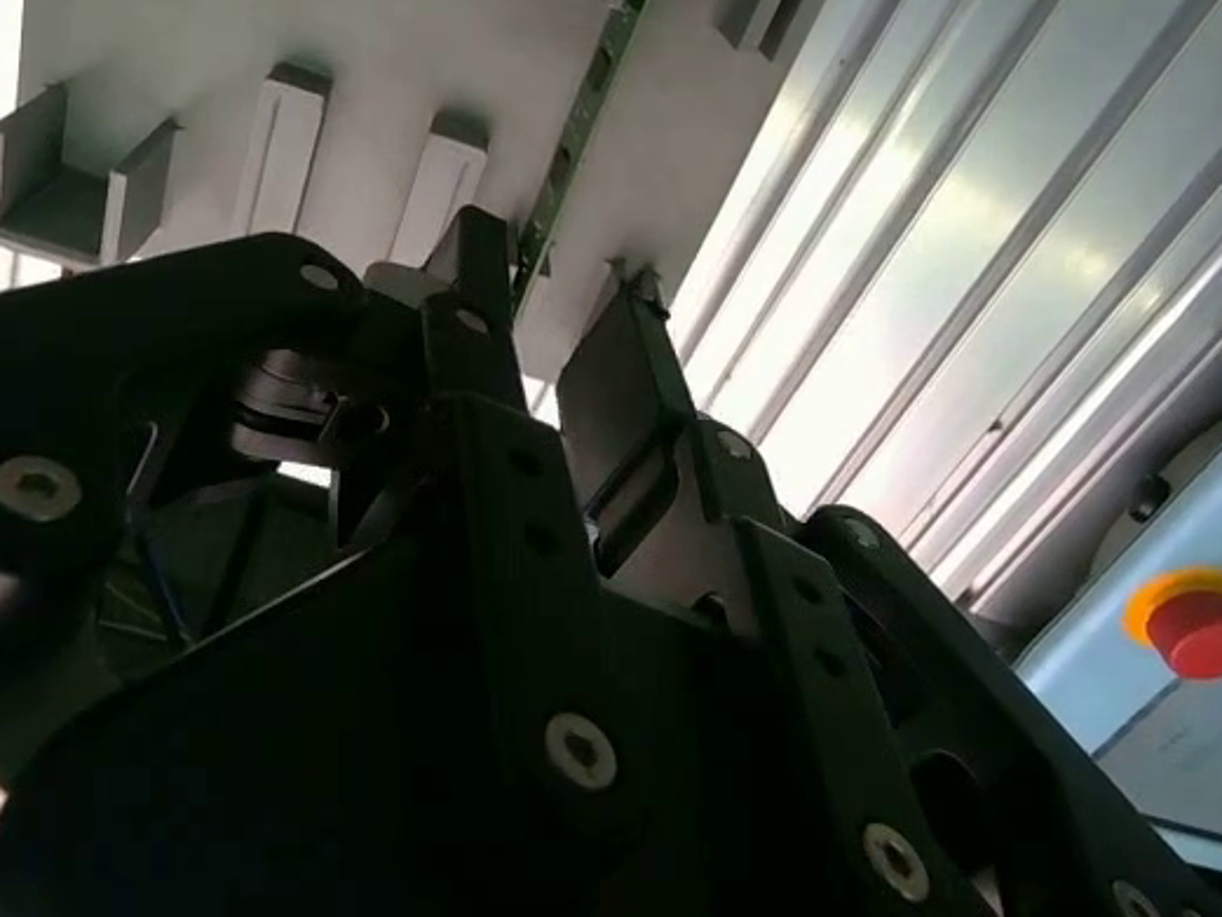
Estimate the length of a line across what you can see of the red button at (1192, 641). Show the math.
Real size ≈ 2.9 cm
Edges: (1192, 592), (1192, 678)
Apparent size = 678 − 592 = 86 px
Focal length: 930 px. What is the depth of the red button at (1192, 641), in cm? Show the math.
Depth = focal length × real size ÷ apparent size = 930 × 2.9 ÷ 86 = 31.4 cm
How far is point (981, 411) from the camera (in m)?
0.325
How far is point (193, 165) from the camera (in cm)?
27.9
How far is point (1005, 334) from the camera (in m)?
0.308
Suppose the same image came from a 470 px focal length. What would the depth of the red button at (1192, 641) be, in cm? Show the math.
Depth = focal length × real size ÷ apparent size = 470 × 2.9 ÷ 86 = 15.8 cm
